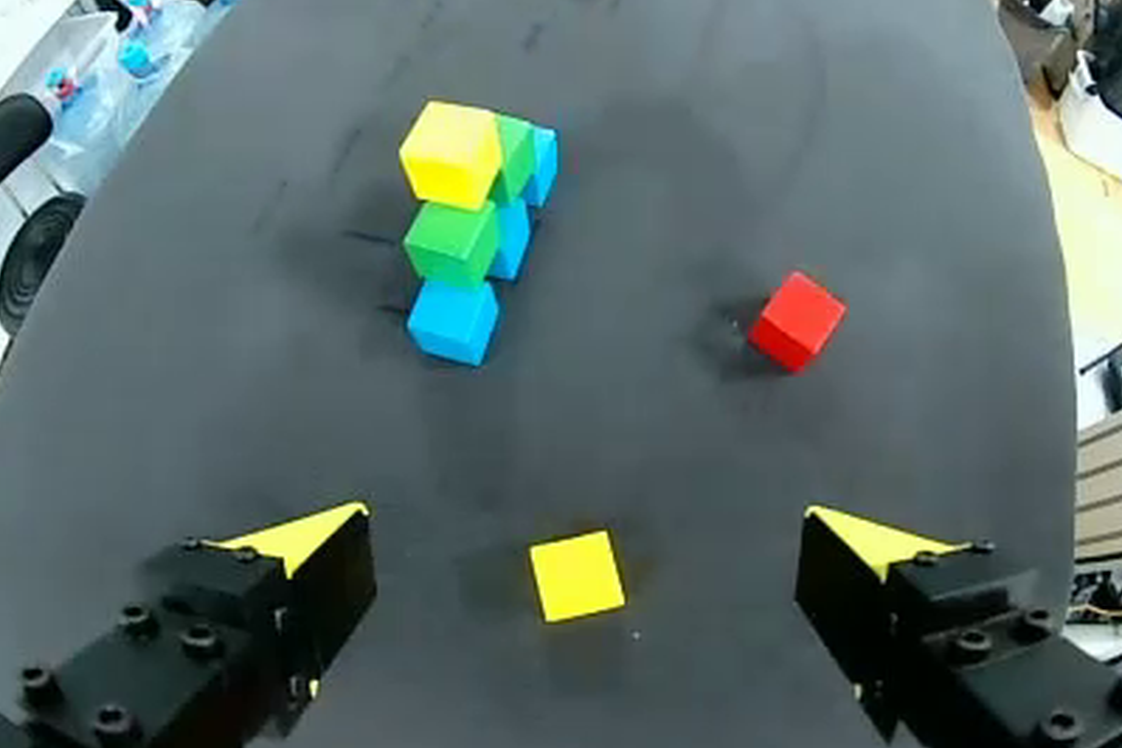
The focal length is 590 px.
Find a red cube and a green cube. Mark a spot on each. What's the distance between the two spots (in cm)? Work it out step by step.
Red cube: at (802, 313), depth ≈ 25.5 cm
Green cube: at (454, 243), depth ≈ 23.6 cm
Gap across the image ≈ 15.4 cm
Depth gap = 25.5 − 23.6 = 1.9 cm
Distance = √(gap across the image² + depth gap²) = √(15.4² + 1.9²) = 15.5 cm
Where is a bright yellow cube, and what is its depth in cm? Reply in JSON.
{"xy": [572, 569], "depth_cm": 20.9}
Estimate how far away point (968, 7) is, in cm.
41.8
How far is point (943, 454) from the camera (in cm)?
25.2
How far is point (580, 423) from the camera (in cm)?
26.5
